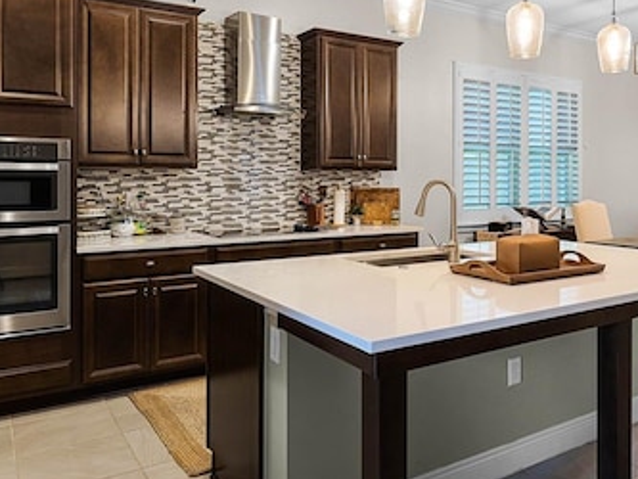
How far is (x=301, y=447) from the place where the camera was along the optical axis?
2189 millimetres

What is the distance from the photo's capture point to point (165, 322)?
395 cm

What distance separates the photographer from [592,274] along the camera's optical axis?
7.49 ft

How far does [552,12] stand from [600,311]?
185 inches

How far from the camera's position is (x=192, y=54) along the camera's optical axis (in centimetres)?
414

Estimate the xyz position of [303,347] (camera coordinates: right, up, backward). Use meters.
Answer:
(-0.04, -0.36, -2.15)

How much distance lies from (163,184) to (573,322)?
3.26 meters

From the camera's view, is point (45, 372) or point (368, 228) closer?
point (45, 372)

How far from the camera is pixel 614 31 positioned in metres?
2.92

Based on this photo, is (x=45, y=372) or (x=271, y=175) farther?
(x=271, y=175)

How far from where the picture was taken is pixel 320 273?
244cm

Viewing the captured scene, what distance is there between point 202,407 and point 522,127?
4.19 metres

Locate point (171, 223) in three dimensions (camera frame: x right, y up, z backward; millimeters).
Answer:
(-990, 128, -4445)

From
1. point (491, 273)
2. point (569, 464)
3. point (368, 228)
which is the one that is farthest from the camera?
point (368, 228)

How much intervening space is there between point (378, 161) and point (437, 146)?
0.92 metres

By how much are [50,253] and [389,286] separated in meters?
2.25

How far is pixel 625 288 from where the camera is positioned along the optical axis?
6.50ft

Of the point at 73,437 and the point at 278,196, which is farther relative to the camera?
the point at 278,196

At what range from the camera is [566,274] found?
222 centimetres

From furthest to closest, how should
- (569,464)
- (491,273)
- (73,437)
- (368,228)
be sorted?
(368,228) → (73,437) → (569,464) → (491,273)

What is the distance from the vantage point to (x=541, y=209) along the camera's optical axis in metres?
6.22

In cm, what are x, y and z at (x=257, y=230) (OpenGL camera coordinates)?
(-44, 8, -478)

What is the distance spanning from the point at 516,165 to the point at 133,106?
12.4ft
